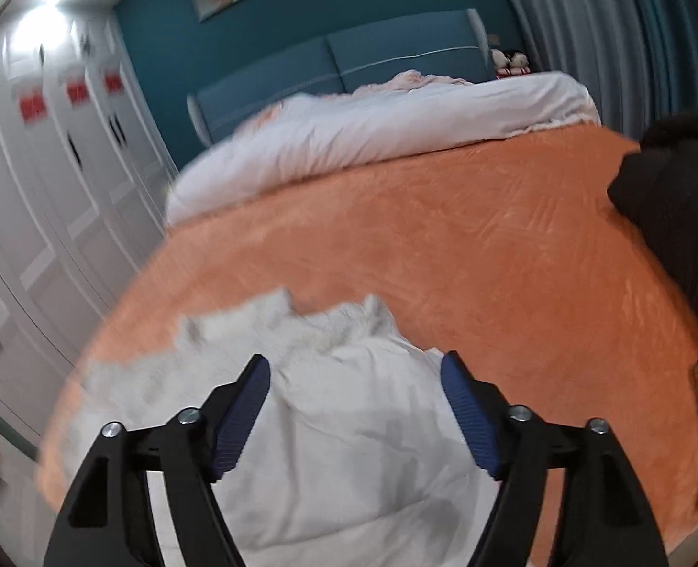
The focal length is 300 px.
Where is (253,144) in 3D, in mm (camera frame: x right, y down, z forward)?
(-322, -463, 873)

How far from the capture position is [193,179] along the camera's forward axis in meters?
0.95

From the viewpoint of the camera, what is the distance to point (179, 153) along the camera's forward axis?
70.67 inches

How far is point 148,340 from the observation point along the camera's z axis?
19.40 inches

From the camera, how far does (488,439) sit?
0.07 meters

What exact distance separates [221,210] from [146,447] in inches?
41.60

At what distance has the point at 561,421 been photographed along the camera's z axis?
0.19 meters

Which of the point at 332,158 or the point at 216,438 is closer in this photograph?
the point at 216,438

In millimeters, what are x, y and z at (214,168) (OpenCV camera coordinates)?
(-483, -407, 917)

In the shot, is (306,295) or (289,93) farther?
(289,93)

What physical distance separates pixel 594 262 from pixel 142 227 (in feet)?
6.75

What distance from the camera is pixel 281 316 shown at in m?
0.36

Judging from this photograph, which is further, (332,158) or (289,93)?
(289,93)

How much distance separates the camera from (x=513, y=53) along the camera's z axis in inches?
49.16

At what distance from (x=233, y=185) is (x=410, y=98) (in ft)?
2.12

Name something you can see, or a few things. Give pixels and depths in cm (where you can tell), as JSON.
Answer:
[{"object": "orange bedspread", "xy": [475, 234], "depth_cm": 41.9}, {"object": "white crinkled garment", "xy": [355, 426]}, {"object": "black garment", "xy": [690, 206]}]

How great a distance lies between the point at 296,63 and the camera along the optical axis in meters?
1.34

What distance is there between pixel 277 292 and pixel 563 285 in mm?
378
